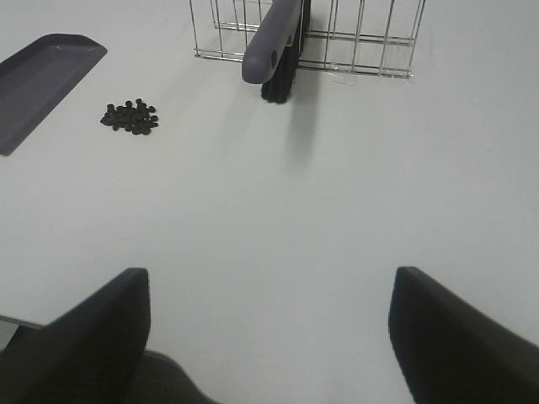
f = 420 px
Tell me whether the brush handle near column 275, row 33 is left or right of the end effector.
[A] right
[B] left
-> A
